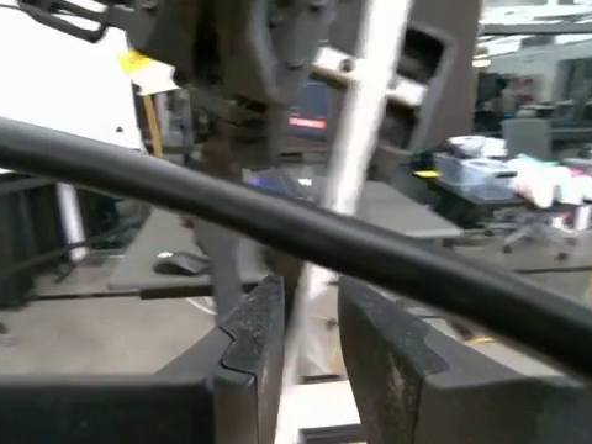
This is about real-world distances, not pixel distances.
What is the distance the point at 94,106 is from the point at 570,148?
150.40 inches

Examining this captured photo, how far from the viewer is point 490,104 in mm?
3543

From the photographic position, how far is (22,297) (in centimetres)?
243.3

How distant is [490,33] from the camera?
3280 millimetres

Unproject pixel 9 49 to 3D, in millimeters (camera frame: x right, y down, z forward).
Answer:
(-1562, -937, 2071)

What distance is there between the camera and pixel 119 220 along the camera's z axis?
11.020ft

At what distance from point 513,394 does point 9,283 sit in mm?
2934

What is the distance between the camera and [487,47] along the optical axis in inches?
133.22

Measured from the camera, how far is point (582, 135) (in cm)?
350.1

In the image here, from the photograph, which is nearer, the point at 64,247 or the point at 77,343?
the point at 77,343

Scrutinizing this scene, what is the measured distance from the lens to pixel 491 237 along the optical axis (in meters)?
3.631

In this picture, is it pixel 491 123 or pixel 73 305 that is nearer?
pixel 73 305

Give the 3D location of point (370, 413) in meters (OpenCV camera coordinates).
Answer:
(0.015, 0.039, 0.081)

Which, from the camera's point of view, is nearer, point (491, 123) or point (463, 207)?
point (463, 207)

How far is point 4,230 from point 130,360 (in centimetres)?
115.9

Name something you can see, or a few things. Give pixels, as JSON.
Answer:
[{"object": "single white cord", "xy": [299, 323]}]

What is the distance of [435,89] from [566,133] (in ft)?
13.357

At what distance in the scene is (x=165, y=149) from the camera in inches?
123.61
